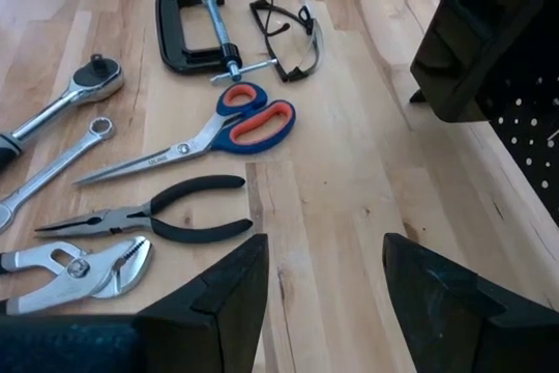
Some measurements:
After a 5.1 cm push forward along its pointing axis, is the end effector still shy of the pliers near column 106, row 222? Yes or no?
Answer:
Yes.
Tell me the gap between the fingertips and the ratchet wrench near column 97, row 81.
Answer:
30 cm.
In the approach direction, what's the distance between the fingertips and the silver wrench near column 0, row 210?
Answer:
13 cm.
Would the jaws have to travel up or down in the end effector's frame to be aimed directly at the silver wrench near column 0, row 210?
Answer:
Down.
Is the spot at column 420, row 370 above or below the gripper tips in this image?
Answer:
Below.
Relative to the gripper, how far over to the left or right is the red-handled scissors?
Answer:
7 cm to the left.
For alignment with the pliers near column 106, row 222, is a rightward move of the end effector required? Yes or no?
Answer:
No.
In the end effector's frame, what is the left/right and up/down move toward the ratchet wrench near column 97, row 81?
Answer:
20 cm to the left; 4 cm up.
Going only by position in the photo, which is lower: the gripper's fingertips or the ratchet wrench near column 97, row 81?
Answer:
The gripper's fingertips.
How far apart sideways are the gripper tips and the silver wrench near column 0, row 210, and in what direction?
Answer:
23 cm to the left.
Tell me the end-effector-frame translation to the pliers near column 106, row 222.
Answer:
15 cm to the left; 6 cm down; 13 cm forward.
